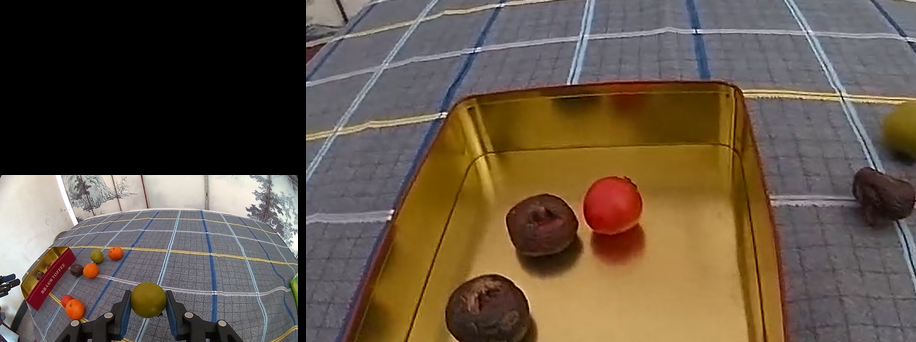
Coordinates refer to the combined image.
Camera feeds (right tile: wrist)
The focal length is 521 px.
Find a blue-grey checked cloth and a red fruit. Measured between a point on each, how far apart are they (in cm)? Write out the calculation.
Blue-grey checked cloth: pixel (858, 58), depth ~ 37.1 cm
Red fruit: pixel (614, 203), depth ~ 26.5 cm
Difference in the image plane ~ 26.2 cm
Depth difference = 37.1 - 26.5 = 10.6 cm
Total distance = sqrt(difference in the image plane**2 + depth difference**2) = sqrt(26.2**2 + 10.6**2) = 28.3 cm
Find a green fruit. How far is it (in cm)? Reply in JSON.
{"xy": [910, 128], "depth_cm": 26.8}
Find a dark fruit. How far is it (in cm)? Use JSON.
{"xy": [886, 197], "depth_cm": 23.6}
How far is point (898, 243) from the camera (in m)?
0.25
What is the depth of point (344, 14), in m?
1.33
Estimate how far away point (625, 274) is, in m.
0.27
